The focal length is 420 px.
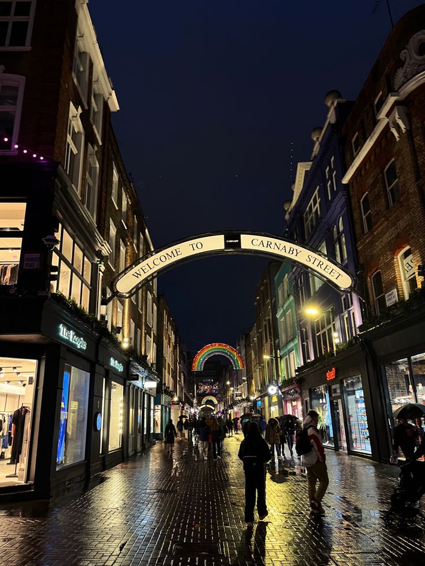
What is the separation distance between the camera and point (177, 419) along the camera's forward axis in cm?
6081

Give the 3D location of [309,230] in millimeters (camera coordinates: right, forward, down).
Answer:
(6697, 29000, -3617)

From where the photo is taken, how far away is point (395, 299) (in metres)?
15.9

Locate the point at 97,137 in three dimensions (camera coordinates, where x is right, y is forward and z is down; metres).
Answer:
(-5.01, 18.31, -6.33)

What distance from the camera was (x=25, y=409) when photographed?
11320 mm

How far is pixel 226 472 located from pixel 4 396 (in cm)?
806

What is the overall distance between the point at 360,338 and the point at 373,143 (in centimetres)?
844

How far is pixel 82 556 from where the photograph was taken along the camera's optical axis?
5.97 m

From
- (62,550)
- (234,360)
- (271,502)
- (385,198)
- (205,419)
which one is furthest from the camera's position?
(234,360)

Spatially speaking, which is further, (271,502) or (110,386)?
(110,386)

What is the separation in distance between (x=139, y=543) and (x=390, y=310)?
11715mm

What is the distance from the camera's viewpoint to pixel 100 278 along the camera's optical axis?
1744 cm

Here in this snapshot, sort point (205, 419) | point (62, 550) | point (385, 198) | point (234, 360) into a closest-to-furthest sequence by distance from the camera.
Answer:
point (62, 550) → point (385, 198) → point (205, 419) → point (234, 360)

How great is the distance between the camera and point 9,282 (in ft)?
38.0

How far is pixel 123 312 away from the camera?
23750 millimetres

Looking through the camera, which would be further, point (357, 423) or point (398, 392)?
point (357, 423)

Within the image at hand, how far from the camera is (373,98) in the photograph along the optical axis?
18.6 metres

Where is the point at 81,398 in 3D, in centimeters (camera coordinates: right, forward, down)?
(-443, 1421, 392)

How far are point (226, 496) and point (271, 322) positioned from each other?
3381cm

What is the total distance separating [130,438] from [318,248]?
15676 mm

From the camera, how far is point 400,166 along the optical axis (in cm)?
1595

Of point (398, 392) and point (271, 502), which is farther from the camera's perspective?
point (398, 392)

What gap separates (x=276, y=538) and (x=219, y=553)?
46.4 inches
